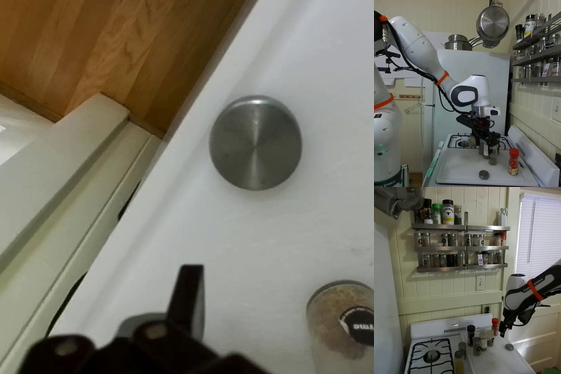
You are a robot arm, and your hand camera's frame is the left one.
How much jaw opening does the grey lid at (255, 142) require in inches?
1.7
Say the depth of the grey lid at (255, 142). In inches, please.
9.1
